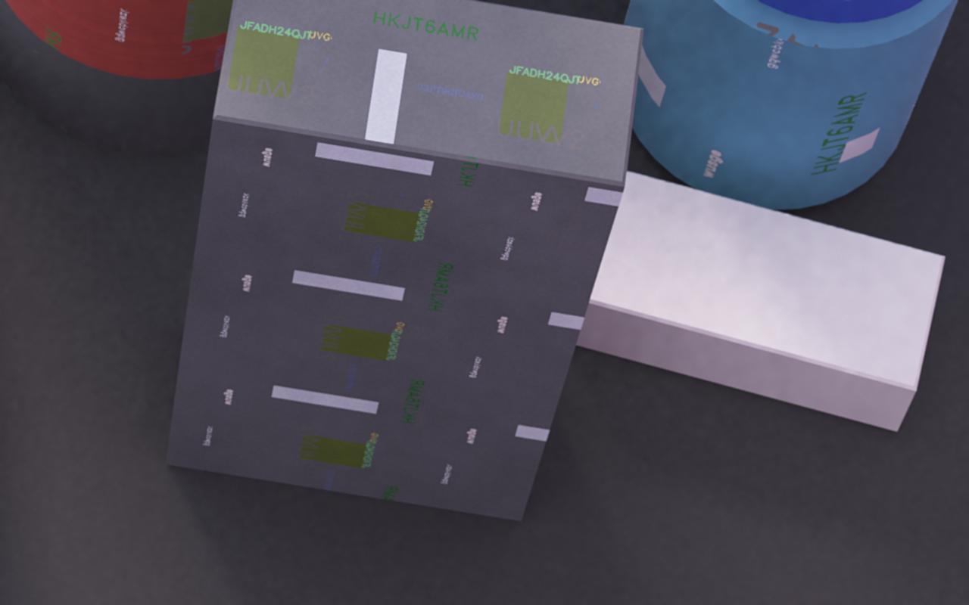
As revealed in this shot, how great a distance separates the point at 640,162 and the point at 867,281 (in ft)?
0.250

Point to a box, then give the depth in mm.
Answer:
(763,302), 1152 mm

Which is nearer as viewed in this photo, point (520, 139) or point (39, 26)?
point (520, 139)

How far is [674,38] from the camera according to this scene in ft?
3.753

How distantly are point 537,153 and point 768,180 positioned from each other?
0.649ft

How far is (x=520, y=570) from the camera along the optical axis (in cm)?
113.6

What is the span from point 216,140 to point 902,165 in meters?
0.277

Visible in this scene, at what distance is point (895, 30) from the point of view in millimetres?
1116

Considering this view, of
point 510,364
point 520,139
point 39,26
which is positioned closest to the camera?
point 520,139

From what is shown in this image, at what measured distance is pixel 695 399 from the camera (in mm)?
1165

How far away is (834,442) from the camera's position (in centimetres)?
116.4

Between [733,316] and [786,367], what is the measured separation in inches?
0.76

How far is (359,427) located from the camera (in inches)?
43.53

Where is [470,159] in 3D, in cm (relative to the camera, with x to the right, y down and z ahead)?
(-0.3, -3.2, 98.3)

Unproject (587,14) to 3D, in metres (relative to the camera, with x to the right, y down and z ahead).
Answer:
(0.028, -0.078, 1.215)

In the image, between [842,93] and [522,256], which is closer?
[522,256]

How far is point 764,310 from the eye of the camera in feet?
3.775

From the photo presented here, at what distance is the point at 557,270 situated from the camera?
1023 millimetres
